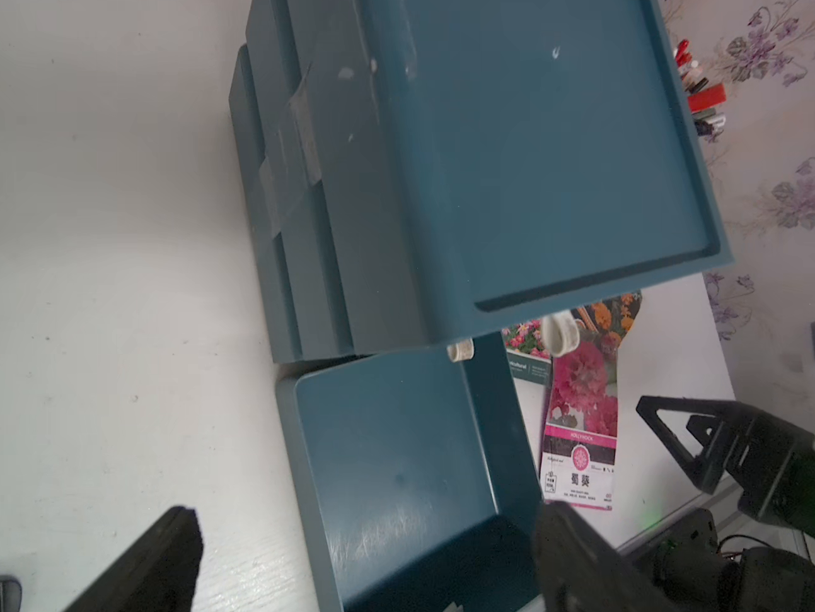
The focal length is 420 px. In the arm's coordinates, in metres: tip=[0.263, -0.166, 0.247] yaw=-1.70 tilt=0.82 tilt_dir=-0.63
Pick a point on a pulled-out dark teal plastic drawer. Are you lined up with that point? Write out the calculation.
Pulled-out dark teal plastic drawer: pixel (397, 468)
Where the gripper would land if lowered straight down: (221, 430)
Offset right in the image ≈ 0.146 m
Offset up in the image ≈ -0.035 m
Image right, in the arm's axes = (cos(yaw), sin(yaw)) = (cos(-1.70), sin(-1.70)) = (-0.129, -0.992)
Image up, in the arm's axes = (-sin(yaw), cos(yaw)) = (0.992, -0.129)
Move = offset right · image right + offset up · image up = 0.146 · (-0.129, -0.992) + (-0.035) · (0.992, -0.129) = (-0.054, -0.140) m
Target = tip + move = (0.263, -0.166) + (-0.054, -0.140) = (0.209, -0.306) m
Length of the move = √((-0.054)² + (-0.140)²) = 0.150 m
Lined up (within 0.02 m)? 0.150 ≥ 0.02, so no
